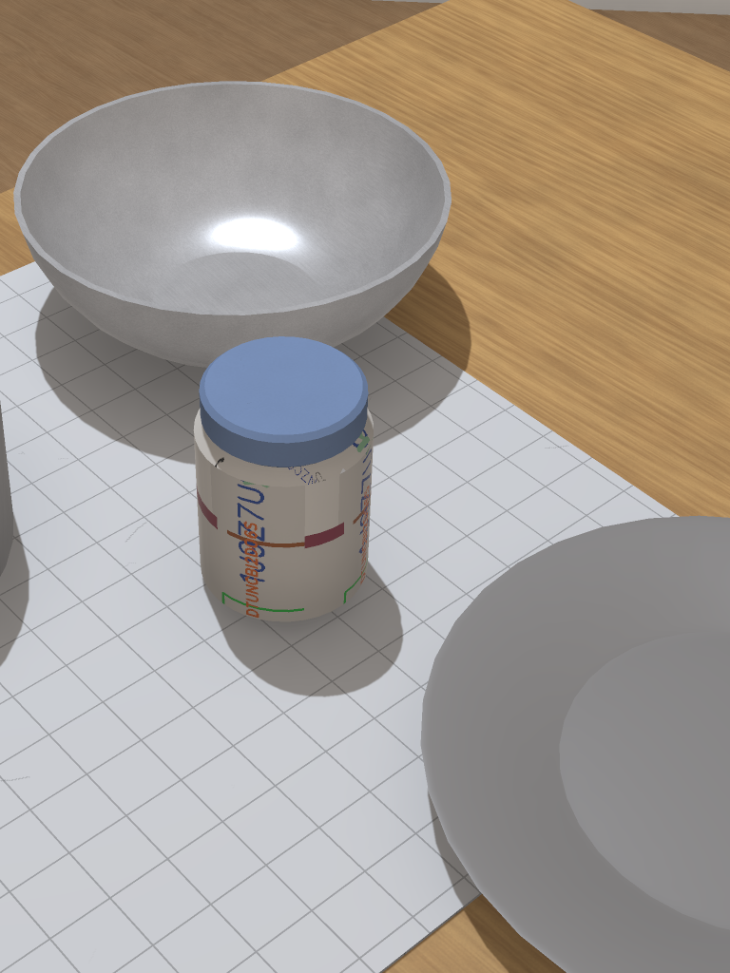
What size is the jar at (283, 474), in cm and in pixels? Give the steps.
True size ~ 10.7 cm
Opposite edges: (283, 336), (283, 620)
Size in the image = 620 - 336 = 284 px
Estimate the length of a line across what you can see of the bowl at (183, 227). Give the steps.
True size ~ 19.1 cm
Opposite edges: (30, 252), (450, 185)
Size in the image = sqrt((450 - 30)**2 + (252 - 185)**2) = 425 px
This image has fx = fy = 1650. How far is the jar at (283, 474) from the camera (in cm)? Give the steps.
Depth = focal length * true size / size in the image = 1650 * 10.7 / 284 = 62.2 cm
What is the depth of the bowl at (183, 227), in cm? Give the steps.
Depth = focal length * true size / size in the image = 1650 * 19.1 / 425 = 74.2 cm
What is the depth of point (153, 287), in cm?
78.8
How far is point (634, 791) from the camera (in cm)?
57.4
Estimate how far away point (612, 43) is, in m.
1.003
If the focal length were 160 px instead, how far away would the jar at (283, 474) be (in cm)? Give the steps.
Depth = focal length * true size / size in the image = 160 * 10.7 / 284 = 6.0 cm
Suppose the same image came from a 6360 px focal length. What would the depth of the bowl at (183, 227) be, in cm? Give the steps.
Depth = focal length * true size / size in the image = 6360 * 19.1 / 425 = 285.8 cm
